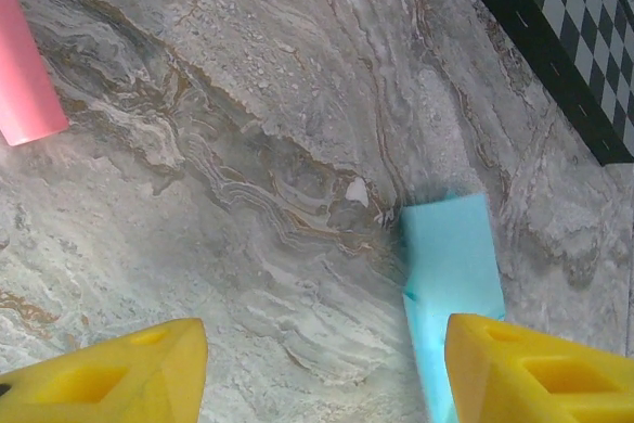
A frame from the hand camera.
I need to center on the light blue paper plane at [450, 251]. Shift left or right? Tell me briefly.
Easy: right.
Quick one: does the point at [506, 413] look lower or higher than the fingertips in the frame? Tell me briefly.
The point at [506, 413] is lower in the frame.
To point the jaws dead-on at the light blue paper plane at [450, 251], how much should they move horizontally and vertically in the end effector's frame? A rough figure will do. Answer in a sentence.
Shift 9 cm to the right and 11 cm down.
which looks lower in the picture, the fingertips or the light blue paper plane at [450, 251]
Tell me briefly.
In the picture, the fingertips appear lower than the light blue paper plane at [450, 251].
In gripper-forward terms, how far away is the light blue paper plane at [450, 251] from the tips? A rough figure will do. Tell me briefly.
About 19 cm.
